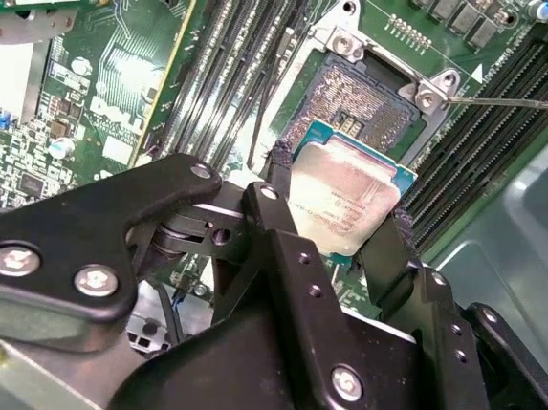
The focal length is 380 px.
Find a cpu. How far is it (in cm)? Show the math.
Position in the image: (346, 191)
Endpoints: (291, 167), (382, 221)
Size in the image = √((382 − 291)² + (221 − 167)²) = 106 px
Physical size ≈ 4.2 cm
Distance = focal length × physical size ÷ size in the image = 380 × 4.2 ÷ 106 = 15.1 cm
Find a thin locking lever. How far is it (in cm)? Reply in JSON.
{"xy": [521, 103], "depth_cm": 13.3}
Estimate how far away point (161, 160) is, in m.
0.100
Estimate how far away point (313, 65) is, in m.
0.171
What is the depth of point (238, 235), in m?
0.106
